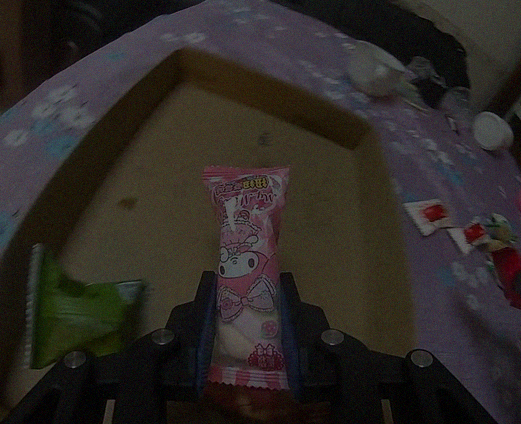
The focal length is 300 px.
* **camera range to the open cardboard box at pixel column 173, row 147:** 21 centimetres
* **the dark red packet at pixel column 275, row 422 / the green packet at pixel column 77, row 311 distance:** 9 centimetres
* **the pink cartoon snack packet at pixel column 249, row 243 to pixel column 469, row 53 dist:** 201 centimetres
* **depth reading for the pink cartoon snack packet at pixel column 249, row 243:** 11 centimetres
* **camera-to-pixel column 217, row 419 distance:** 11 centimetres
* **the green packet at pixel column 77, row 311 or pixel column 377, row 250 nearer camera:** the green packet at pixel column 77, row 311
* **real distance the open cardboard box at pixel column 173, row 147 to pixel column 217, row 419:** 18 centimetres
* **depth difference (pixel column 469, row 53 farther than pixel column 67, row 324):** 121 centimetres
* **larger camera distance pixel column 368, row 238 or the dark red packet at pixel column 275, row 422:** pixel column 368, row 238
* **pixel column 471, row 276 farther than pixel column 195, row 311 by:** 16 centimetres
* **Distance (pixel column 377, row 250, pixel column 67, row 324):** 19 centimetres
